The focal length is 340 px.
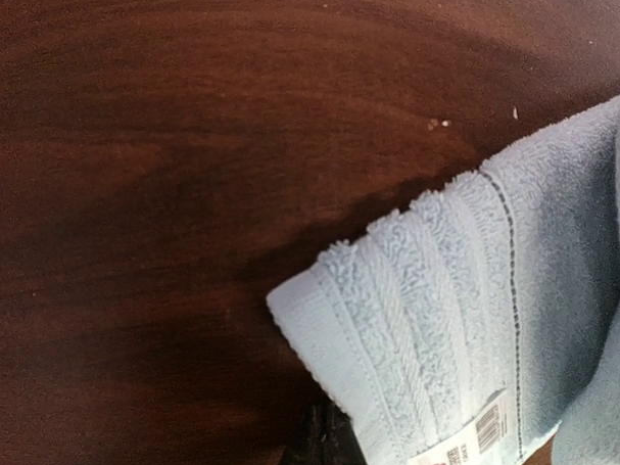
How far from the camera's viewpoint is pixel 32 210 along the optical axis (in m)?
0.066

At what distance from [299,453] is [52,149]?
0.092 m

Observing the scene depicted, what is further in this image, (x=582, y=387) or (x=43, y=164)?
(x=582, y=387)

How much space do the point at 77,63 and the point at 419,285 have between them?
104mm

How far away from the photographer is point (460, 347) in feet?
0.301

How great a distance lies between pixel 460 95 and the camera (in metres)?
0.094

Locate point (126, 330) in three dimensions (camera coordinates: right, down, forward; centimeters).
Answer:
(-4.6, 2.4, 7.5)

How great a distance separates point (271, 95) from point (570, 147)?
105 mm

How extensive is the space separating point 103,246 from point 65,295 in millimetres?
17

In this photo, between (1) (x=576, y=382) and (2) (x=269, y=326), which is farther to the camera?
(1) (x=576, y=382)

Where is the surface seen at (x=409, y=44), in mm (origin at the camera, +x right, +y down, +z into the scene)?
(29, -55, 88)

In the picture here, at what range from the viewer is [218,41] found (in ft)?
0.243

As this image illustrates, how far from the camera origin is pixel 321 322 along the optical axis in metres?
0.082

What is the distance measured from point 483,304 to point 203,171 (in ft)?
0.282

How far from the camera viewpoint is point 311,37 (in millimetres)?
80

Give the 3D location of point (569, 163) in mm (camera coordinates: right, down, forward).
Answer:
(93, -26, 98)

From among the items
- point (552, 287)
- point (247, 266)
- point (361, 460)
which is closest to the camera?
point (361, 460)

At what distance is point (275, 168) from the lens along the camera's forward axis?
3.22 inches

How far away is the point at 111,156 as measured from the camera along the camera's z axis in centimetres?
7.0

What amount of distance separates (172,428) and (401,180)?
9.5cm

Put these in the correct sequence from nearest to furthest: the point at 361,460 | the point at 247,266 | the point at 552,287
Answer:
1. the point at 361,460
2. the point at 247,266
3. the point at 552,287

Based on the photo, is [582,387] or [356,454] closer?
[356,454]

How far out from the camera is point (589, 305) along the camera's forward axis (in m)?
0.110
